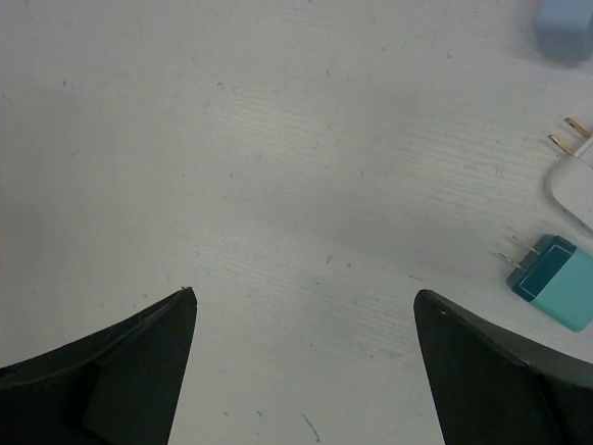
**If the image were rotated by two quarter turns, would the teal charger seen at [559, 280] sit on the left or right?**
Left

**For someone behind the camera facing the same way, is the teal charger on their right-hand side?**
Yes

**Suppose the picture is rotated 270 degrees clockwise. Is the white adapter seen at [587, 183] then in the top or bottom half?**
Top

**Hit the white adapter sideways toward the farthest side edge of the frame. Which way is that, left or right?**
Left

